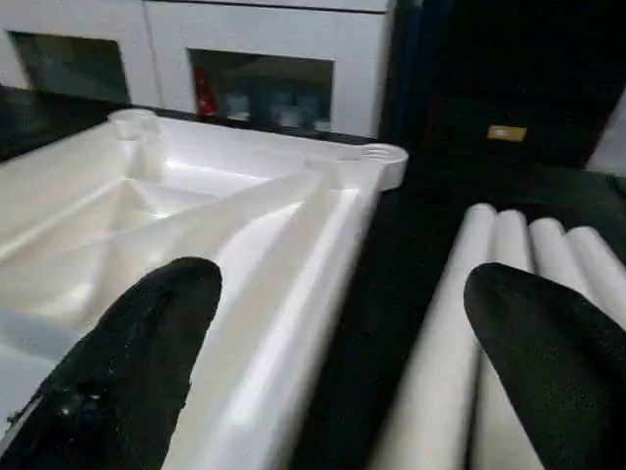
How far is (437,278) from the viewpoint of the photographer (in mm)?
326

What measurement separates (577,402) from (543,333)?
0.041 ft

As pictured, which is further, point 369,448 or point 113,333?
point 369,448

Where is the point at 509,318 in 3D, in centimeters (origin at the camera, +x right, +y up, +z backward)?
(4.1, -1.8, -8.0)

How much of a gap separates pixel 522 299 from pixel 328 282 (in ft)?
0.660

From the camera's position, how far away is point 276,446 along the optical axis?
17.7 cm

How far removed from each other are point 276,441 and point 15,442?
0.150 m

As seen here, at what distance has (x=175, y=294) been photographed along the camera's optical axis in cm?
7.7

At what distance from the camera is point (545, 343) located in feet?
0.235

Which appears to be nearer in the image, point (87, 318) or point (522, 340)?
point (522, 340)

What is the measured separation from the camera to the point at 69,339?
22.5 cm

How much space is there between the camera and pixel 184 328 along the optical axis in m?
0.079

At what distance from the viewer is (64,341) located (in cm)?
22.6

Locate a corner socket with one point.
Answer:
(379, 157)

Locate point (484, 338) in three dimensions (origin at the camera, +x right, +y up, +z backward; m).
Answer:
(0.040, -0.024, -0.090)

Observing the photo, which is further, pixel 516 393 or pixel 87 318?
pixel 87 318

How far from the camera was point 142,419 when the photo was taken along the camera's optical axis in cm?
6.2

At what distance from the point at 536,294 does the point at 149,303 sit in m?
0.076
